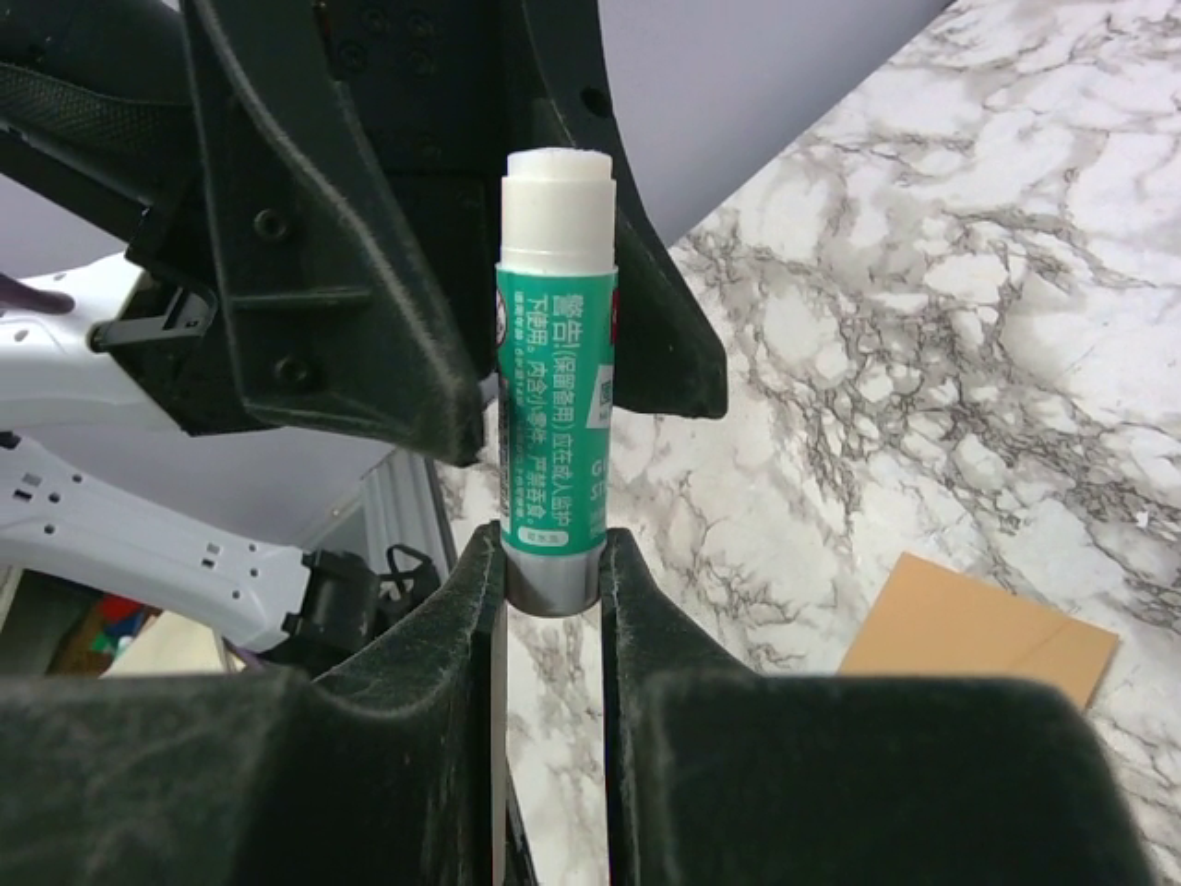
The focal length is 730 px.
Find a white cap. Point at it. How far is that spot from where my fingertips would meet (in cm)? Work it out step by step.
Where the fingertips would meet: at (567, 543), depth ≈ 14.9 cm
White cap: at (556, 189), depth ≈ 10.3 cm
Ahead = object depth - fingertip depth = 10.3 - 14.9 = -4.6 cm
Right of the fingertips ≈ 0.0 cm
Down from the fingertips ≈ -5.6 cm
Straight-line distance = √(ahead² + right² + down²) = √((-4.6)² + 0.0² + (-5.6)²) = 7.2 cm
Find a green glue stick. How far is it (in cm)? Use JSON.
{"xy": [556, 272], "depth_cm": 10.6}
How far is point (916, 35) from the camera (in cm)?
65.9
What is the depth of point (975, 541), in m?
0.398
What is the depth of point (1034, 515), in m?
0.387
